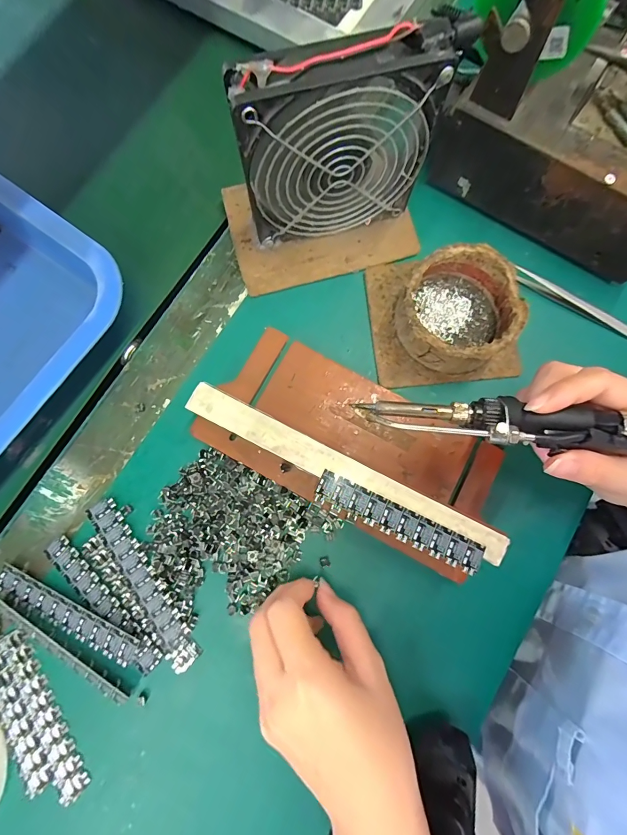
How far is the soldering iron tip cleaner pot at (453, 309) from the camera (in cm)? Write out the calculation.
Endpoints: (394, 312), (528, 312)
Real size ≈ 9.8 cm
Apparent size = 528 - 394 = 134 px
Focal length ≈ 380 px
Distance = focal length · real size / apparent size = 380 · 9.8 / 134 = 27.8 cm
